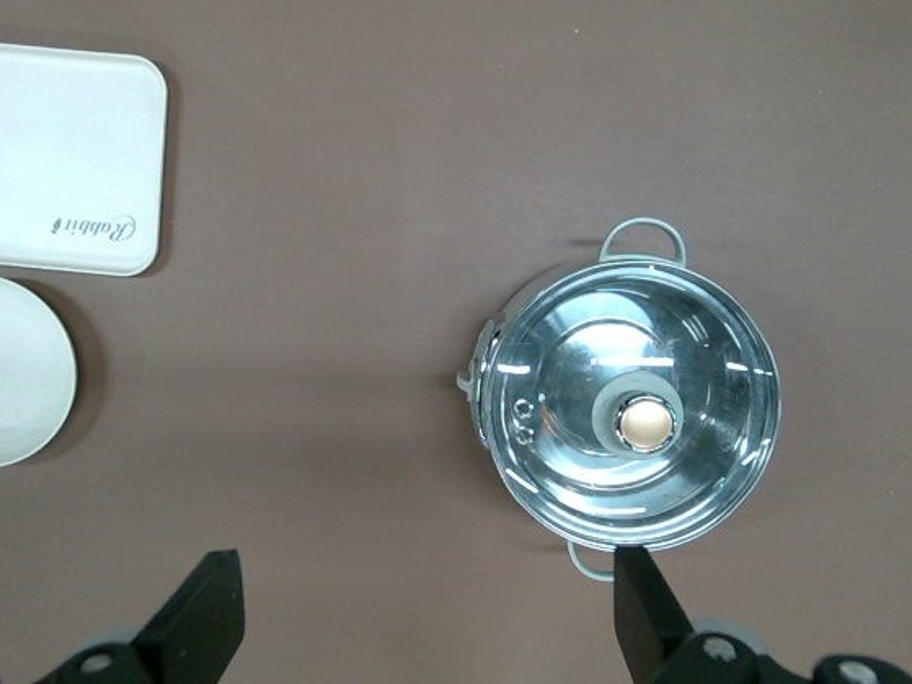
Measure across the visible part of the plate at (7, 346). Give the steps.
Real size ≈ 18.8 cm
Edges: (10, 281), (10, 462)
Apparent size = 462 - 281 = 181 px
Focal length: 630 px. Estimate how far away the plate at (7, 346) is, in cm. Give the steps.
Depth = focal length * real size / apparent size = 630 * 18.8 / 181 = 65.4 cm
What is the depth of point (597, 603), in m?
0.66
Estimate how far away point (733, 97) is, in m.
0.62
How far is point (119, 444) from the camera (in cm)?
66.4
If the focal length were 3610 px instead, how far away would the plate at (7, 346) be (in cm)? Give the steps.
Depth = focal length * real size / apparent size = 3610 * 18.8 / 181 = 375.0 cm
